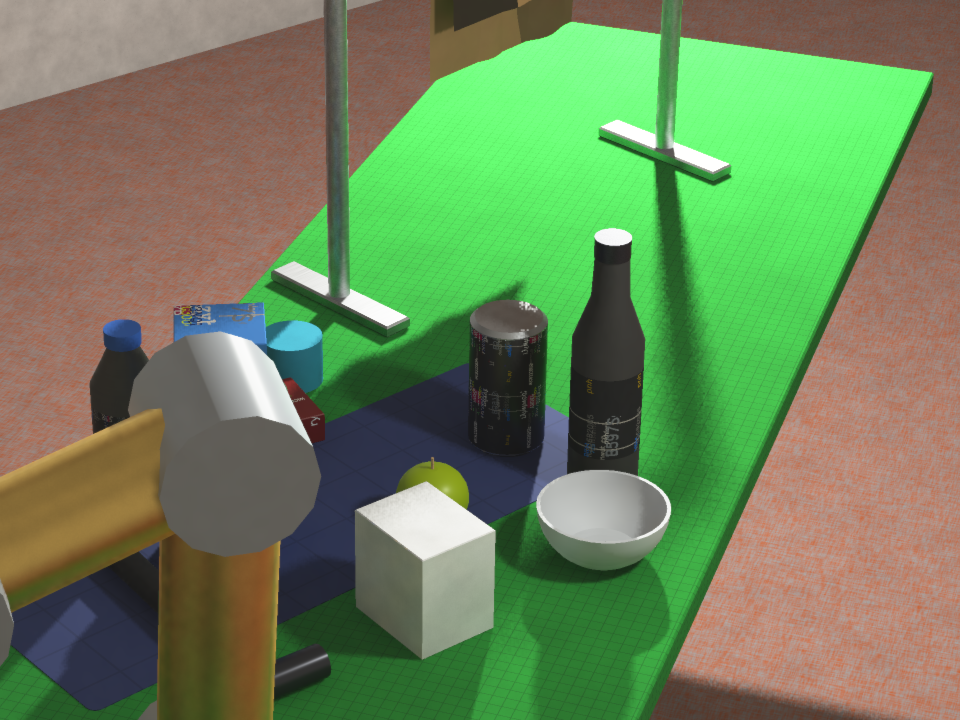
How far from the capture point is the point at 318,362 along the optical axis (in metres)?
2.25

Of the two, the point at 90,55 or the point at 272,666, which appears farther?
the point at 90,55

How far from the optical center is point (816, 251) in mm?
2503

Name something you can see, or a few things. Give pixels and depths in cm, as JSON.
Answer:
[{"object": "can", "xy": [507, 377], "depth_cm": 211.4}, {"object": "bowl", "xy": [603, 517], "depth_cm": 206.0}]

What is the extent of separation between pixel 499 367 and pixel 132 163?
2560mm

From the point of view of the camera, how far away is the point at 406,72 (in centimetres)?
493.8

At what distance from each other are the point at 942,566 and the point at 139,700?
1.85 meters

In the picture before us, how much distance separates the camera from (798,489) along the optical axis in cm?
364.4

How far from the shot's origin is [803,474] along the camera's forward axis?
368.0cm

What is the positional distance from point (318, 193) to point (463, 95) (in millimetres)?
1665

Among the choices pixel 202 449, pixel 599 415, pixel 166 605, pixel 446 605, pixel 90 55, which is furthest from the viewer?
pixel 90 55

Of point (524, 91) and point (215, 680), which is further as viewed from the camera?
point (524, 91)

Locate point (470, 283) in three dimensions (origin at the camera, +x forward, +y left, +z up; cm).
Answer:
(243.3, 0.9, 7.4)

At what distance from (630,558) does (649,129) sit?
87.0 cm

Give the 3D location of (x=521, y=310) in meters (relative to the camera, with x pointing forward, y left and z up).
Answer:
(2.131, -0.035, 0.042)

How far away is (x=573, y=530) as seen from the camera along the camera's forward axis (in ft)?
6.73

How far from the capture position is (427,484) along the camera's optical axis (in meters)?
1.95

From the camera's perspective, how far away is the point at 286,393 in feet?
4.87
